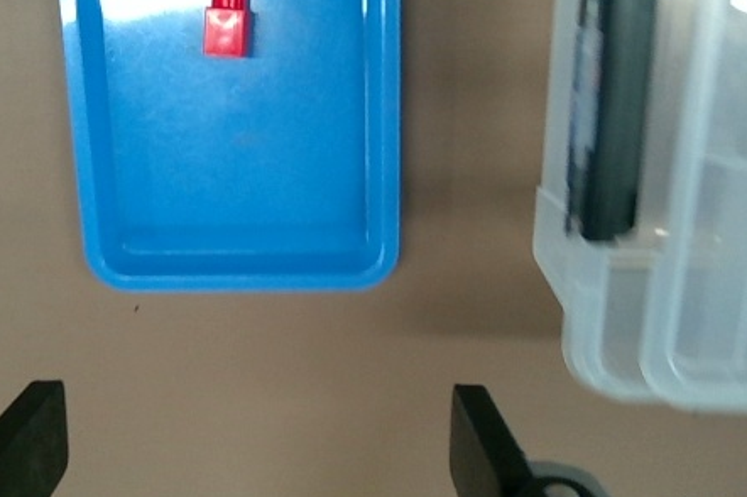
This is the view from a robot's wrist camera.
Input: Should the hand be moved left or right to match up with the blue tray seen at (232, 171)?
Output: Left.
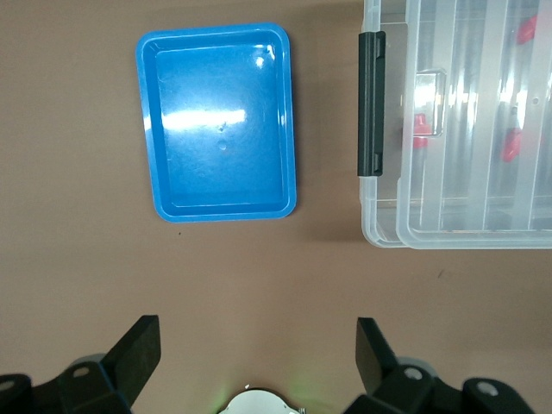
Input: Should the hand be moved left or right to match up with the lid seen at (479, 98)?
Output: Right.
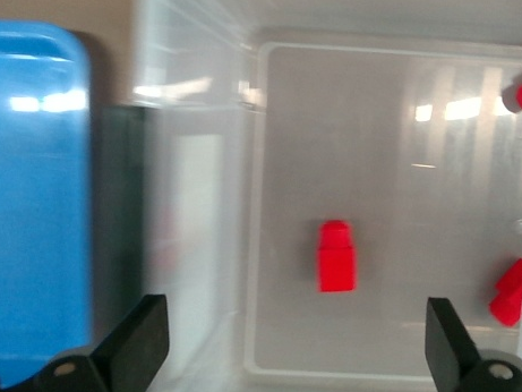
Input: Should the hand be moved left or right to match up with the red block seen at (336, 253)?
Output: Right.
